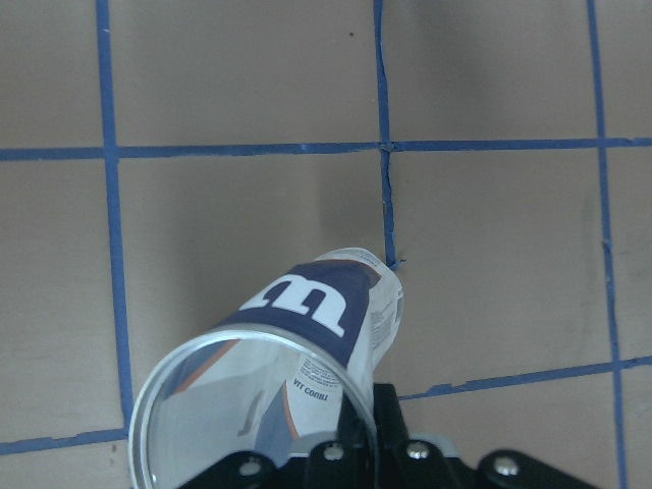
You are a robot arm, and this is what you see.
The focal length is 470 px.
What's the length of the vector from the point at (374, 361) to the point at (196, 319) (mm)?

Close to 218 millimeters.

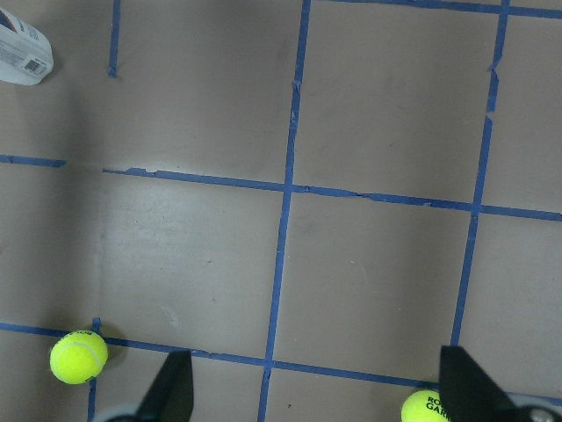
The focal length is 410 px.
What's the length of the vector from the point at (393, 106) to the point at (347, 337) (mm)?

Close to 303 millimeters.

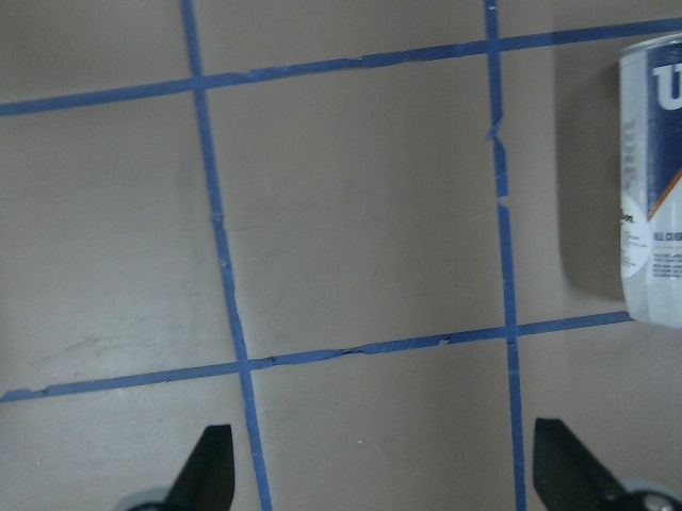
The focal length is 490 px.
What's the length of the vector from the point at (88, 235) to the point at (178, 496) (mm)?

Close to 354 millimeters.

